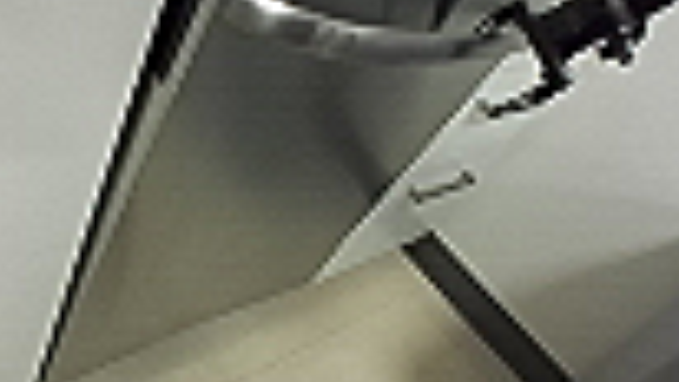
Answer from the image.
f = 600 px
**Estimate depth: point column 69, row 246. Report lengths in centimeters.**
approx. 63.7 cm

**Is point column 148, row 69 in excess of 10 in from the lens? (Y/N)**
Y

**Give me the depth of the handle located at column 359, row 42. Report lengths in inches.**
approx. 21.8 in

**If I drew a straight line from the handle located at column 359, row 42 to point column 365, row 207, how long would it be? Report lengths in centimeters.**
approx. 61.3 cm

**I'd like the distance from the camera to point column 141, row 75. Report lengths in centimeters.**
approx. 52.0 cm

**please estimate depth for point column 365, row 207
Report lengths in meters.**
approx. 1.142 m

